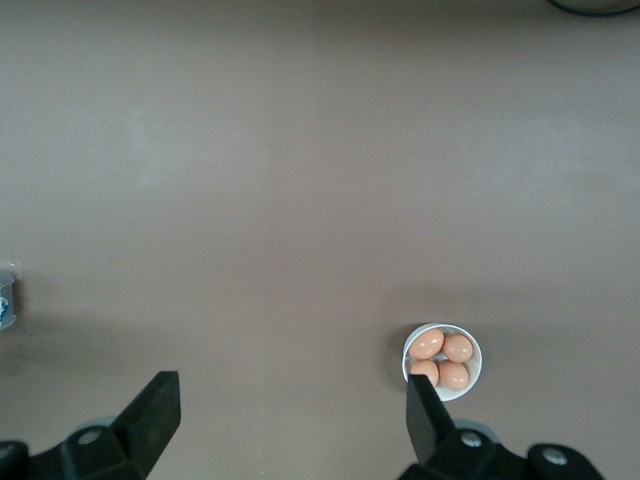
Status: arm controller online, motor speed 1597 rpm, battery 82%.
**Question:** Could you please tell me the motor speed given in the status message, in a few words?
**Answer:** 1597 rpm

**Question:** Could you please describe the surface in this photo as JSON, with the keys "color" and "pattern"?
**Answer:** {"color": "greyish beige", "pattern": "plain"}

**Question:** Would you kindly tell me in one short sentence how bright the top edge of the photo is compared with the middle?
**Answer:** The top edge is darker than the middle.

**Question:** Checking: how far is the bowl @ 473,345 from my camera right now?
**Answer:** Roughly 58.8 cm from the viewpoint.

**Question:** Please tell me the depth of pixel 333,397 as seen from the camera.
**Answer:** I'd say 62.3 cm.

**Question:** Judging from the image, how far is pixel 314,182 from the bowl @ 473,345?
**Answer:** roughly 34.7 cm

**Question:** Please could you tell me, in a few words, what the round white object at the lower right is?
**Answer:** A white bowl holding eggs

